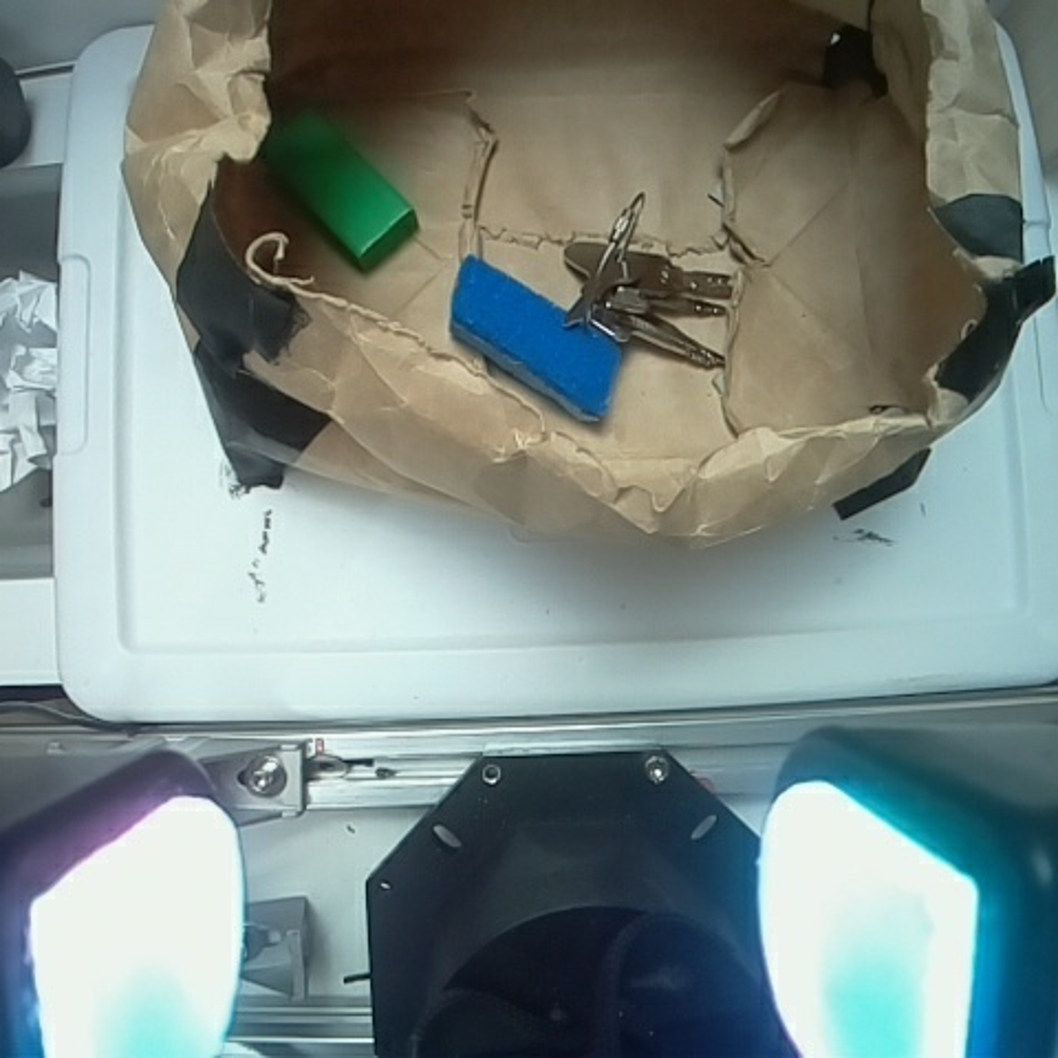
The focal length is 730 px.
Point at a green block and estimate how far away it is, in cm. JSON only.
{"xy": [336, 190], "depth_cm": 27.7}
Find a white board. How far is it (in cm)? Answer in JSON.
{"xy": [583, 609], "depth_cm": 28.1}
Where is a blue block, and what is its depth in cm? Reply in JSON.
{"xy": [534, 338], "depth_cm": 26.6}
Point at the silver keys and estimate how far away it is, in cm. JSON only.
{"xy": [642, 289], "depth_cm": 28.3}
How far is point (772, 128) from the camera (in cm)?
28.6
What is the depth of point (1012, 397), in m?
0.28
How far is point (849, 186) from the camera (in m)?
0.28
